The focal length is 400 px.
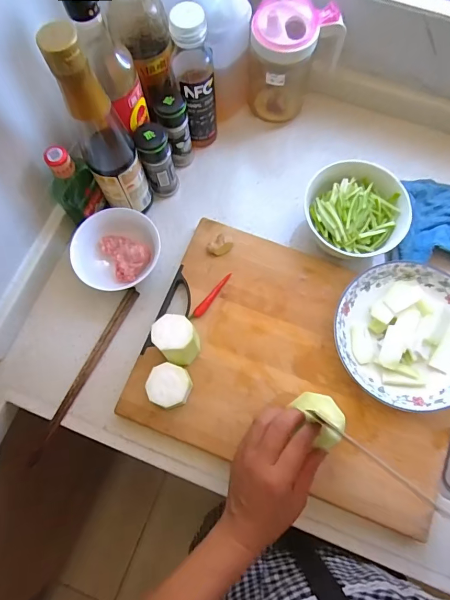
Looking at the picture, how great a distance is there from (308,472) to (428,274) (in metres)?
0.277

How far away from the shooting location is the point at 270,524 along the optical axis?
0.358 meters

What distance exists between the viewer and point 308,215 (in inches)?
19.40

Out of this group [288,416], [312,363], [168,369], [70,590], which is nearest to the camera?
[288,416]

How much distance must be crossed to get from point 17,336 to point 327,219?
42.0cm

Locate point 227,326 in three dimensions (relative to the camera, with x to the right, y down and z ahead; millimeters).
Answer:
(4, 34, 501)

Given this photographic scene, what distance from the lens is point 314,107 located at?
1.963 ft

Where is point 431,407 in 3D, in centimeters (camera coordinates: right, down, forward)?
(22.9, 11.9, 43.7)

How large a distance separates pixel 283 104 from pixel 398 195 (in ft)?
0.783

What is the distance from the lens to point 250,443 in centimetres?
38.0

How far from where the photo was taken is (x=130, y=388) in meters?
0.477

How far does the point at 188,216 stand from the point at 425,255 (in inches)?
12.73

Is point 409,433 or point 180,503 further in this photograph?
point 180,503

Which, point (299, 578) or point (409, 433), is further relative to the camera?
point (409, 433)

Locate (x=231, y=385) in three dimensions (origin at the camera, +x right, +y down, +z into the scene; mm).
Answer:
(8, 103, 479)

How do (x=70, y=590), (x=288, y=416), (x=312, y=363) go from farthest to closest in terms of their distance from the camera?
1. (x=70, y=590)
2. (x=312, y=363)
3. (x=288, y=416)

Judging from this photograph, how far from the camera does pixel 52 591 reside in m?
1.033

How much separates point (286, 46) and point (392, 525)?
57.3 centimetres

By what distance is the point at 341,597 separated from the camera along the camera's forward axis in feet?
1.154

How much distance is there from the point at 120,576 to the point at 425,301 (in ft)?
4.052

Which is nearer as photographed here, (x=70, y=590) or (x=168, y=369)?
(x=168, y=369)

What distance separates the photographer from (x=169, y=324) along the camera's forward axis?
17.46 inches

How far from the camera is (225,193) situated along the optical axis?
585 millimetres
